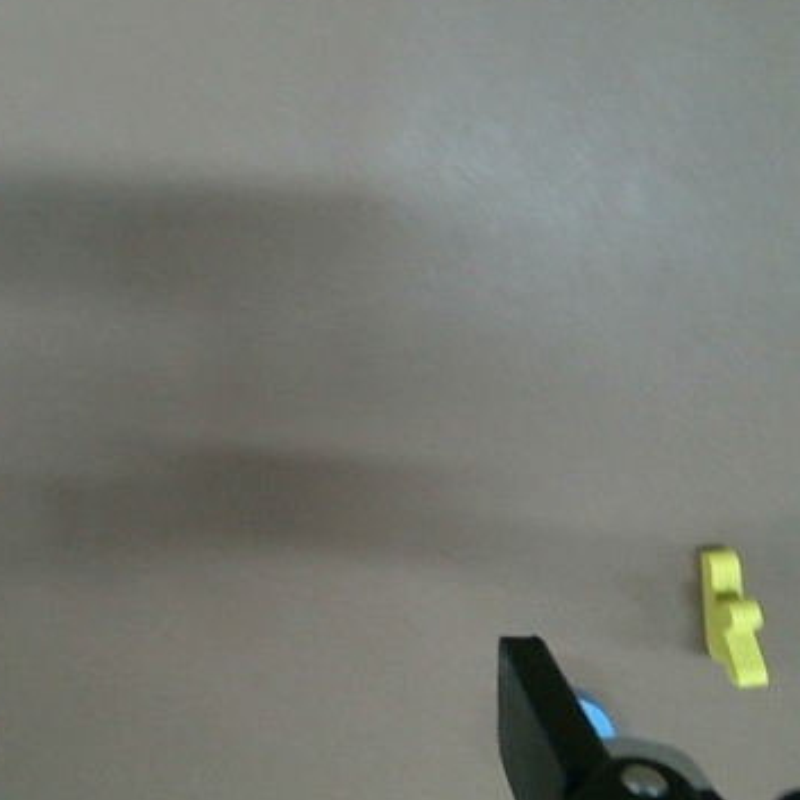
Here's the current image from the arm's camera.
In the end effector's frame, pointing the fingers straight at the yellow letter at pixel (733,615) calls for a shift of 13.4 centimetres to the right and 2.9 centimetres down.
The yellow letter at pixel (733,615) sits 15.7 centimetres from the gripper's fingertips.
